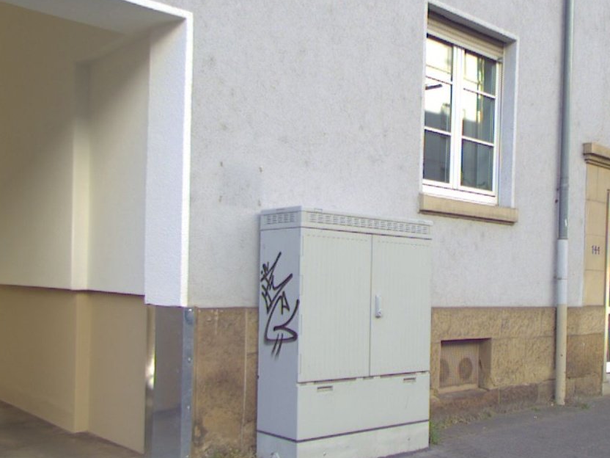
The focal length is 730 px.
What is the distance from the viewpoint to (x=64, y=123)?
21.6 feet

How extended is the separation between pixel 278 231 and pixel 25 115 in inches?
132

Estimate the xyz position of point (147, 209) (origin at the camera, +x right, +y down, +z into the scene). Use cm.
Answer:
(-114, -13, 547)

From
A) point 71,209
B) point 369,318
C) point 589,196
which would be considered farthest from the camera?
point 589,196

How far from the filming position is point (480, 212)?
23.6 ft

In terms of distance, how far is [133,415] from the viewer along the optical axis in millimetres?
7150

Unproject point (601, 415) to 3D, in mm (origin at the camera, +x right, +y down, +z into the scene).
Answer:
(3083, 1853, 7214)

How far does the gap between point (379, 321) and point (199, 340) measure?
1377 millimetres

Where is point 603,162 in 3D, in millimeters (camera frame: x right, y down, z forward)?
(3672, -788, 8777)

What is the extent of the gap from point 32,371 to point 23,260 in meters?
1.05

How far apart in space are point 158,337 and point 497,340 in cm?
370

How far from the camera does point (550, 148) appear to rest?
8071mm

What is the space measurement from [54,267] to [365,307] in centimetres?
294

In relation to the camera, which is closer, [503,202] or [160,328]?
[160,328]

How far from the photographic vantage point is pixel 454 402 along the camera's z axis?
6.90 metres

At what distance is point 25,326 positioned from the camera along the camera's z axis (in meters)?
7.42

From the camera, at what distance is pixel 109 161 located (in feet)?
20.2

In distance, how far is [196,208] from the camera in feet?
17.2

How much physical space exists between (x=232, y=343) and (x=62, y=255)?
6.78ft

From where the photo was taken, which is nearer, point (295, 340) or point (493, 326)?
point (295, 340)

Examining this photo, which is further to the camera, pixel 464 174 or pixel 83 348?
pixel 464 174

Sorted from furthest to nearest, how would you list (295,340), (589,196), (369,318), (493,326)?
(589,196)
(493,326)
(369,318)
(295,340)

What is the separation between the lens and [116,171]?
6.03 m
